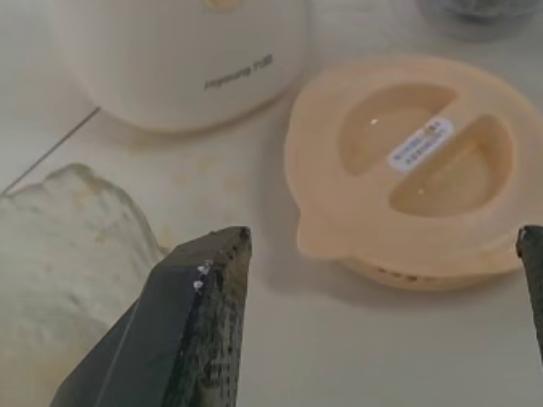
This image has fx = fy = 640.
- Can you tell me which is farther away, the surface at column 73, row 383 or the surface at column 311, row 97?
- the surface at column 311, row 97
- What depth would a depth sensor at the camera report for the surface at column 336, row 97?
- 301 millimeters
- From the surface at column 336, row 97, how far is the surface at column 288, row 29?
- 42 millimeters
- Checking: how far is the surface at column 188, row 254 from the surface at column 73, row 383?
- 23 millimeters
